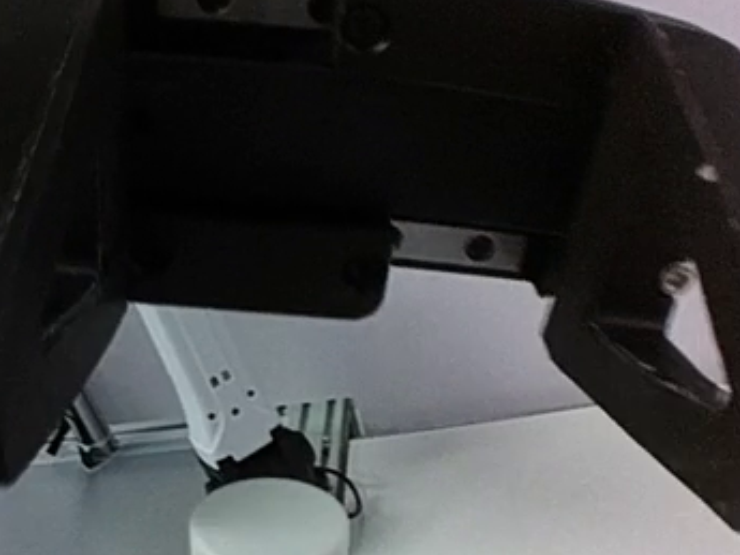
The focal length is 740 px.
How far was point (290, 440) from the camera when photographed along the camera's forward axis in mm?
572

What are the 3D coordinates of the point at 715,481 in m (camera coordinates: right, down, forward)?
(0.043, 0.024, 0.081)

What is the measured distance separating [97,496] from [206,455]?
12.80 inches

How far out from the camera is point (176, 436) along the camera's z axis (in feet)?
2.68

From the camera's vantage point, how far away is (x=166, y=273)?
0.14m

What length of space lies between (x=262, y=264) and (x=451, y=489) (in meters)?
0.60

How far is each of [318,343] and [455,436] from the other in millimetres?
172

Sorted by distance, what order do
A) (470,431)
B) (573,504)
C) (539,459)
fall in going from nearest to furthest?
(573,504)
(539,459)
(470,431)

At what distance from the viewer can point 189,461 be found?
791 mm

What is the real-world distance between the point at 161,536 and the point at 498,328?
0.40 metres

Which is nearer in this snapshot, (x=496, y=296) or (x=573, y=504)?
(x=573, y=504)

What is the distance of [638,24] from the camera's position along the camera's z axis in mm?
116

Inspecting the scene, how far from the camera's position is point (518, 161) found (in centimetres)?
13.5

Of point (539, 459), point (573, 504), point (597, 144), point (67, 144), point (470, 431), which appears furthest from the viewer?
point (470, 431)

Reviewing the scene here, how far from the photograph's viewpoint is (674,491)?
62.6 cm

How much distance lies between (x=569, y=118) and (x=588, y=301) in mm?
33

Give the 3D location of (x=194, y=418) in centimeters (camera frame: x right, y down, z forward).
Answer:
(-12.8, 10.3, 52.1)

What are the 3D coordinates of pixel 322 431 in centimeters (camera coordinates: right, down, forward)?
(-4.9, 16.3, 77.1)

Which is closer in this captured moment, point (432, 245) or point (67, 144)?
point (67, 144)

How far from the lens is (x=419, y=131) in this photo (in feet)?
0.43

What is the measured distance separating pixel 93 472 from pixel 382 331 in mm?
384

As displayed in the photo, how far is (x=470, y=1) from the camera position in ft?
0.39
